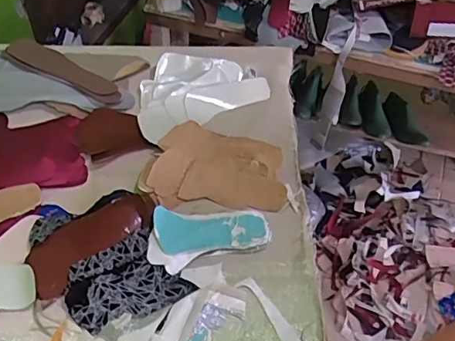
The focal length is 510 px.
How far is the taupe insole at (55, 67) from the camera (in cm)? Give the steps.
Endpoints: (8, 45), (121, 97)
Physical span ≈ 22.8 cm
Span in pixels = √((121 - 8)² + (97 - 45)²) = 124 px
Depth = focal length × physical span / span in pixels = 510 × 22.8 / 124 = 93.8 cm
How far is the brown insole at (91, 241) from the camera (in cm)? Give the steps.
Endpoints: (35, 287), (150, 196)
Physical span ≈ 21.1 cm
Span in pixels = √((150 - 35)² + (287 - 196)²) = 147 px
Depth = focal length × physical span / span in pixels = 510 × 21.1 / 147 = 73.2 cm
